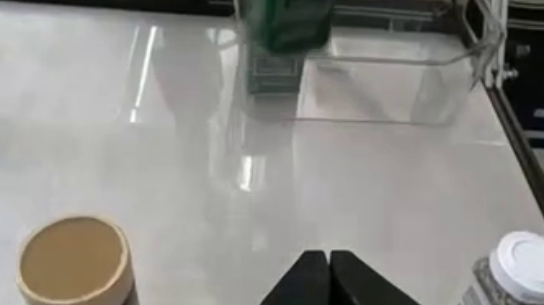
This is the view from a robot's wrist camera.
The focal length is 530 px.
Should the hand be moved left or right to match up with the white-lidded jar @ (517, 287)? Looks like right.
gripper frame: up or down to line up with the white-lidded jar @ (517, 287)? You'd move down.
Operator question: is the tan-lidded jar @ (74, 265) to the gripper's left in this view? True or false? true
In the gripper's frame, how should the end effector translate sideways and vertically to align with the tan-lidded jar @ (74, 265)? Move 12.5 cm left and 8.4 cm down.
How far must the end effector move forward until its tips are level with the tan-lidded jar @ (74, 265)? 16.0 cm forward.
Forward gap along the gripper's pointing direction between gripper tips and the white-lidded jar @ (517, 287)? Estimated 16.9 cm.
